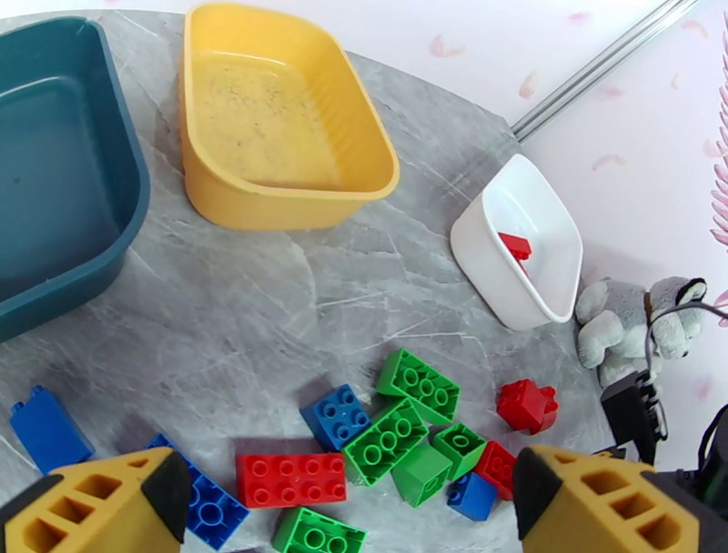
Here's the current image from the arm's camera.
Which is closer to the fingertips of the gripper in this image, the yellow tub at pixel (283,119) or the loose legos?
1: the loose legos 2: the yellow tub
1
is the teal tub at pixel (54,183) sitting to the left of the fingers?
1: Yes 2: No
1
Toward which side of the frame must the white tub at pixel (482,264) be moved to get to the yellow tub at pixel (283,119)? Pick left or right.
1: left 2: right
1
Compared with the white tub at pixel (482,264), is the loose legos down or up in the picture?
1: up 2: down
2
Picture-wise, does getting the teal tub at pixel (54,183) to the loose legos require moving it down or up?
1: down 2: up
1
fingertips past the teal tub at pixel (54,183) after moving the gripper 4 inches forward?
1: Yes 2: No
2
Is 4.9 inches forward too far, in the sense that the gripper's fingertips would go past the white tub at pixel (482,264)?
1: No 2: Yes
1
